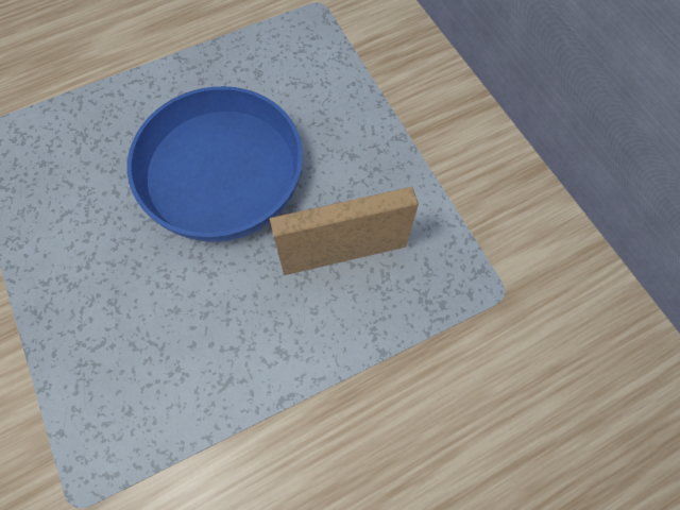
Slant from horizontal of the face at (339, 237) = 90°
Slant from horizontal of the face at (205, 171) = 0°
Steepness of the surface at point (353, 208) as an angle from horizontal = 0°
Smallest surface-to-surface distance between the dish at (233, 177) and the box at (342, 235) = 20 mm
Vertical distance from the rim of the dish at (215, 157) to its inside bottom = 19 mm
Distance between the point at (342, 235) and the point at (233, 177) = 105 mm
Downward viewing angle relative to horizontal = 68°
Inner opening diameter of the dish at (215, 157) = 111 mm
